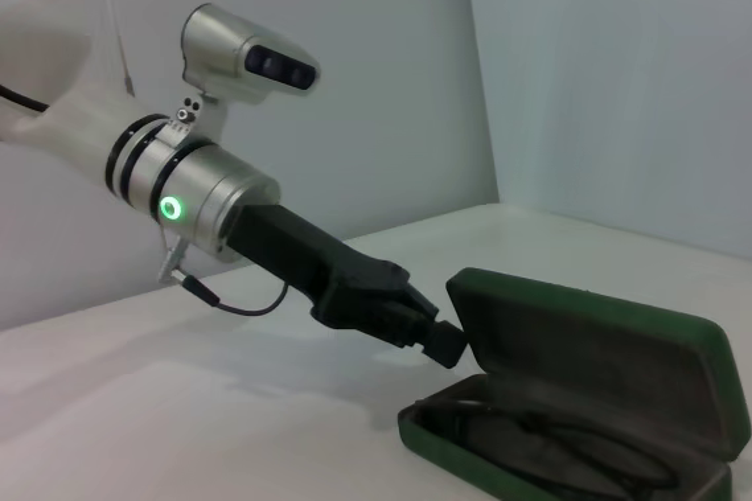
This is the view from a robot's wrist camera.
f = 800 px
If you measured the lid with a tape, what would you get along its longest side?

roughly 0.154 metres

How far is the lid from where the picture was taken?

roughly 0.376 metres

